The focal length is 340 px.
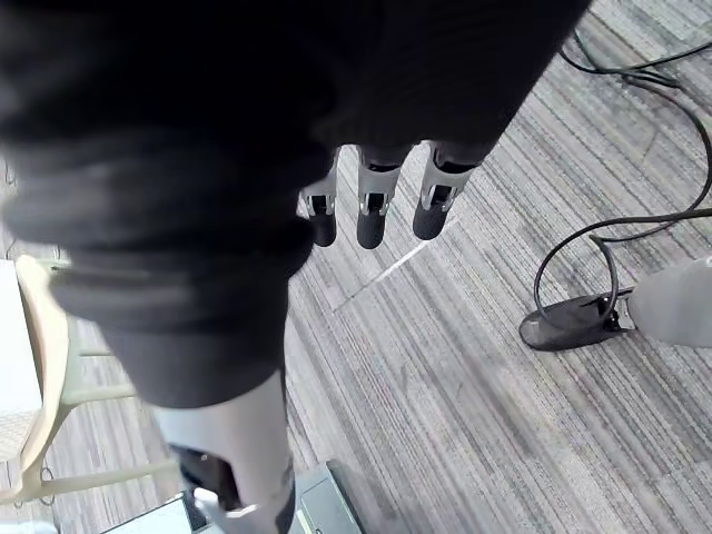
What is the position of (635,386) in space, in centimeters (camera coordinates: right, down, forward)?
(38.8, 14.2, 44.6)

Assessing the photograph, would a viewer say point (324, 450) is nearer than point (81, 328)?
Yes

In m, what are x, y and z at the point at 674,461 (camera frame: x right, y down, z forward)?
(0.420, 0.231, 0.418)

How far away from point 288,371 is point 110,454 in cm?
92.9

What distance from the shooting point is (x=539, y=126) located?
53.1 centimetres

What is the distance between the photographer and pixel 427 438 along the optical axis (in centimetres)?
59.1

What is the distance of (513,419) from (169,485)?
1.056 metres

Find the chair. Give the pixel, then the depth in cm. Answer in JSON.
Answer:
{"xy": [40, 367], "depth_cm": 53.2}

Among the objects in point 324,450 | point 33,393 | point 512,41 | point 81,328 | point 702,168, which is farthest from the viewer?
point 81,328

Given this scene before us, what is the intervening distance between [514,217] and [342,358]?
1.374 feet

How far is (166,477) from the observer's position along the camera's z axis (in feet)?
3.475

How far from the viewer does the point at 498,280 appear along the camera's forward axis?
21.68 inches

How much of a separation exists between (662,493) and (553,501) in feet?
0.437

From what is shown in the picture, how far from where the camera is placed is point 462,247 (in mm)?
586

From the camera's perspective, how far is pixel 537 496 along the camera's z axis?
49.8cm

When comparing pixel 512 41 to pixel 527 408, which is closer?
pixel 512 41

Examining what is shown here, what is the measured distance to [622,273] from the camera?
1.516 feet

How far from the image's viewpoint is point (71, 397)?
1.764 feet
